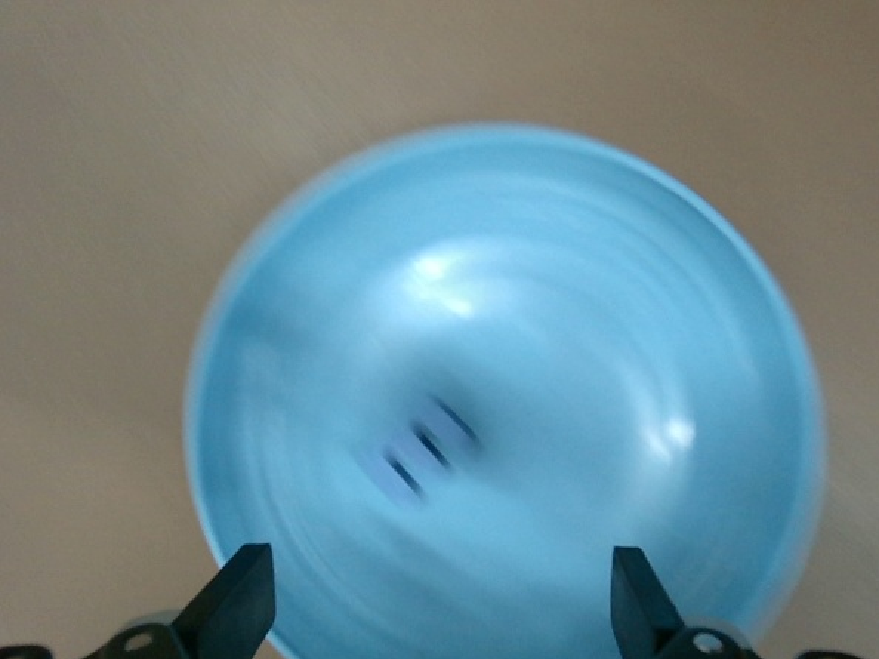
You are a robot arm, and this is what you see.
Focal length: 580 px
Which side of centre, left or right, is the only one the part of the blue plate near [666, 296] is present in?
right

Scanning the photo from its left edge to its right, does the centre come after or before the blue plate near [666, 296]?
before

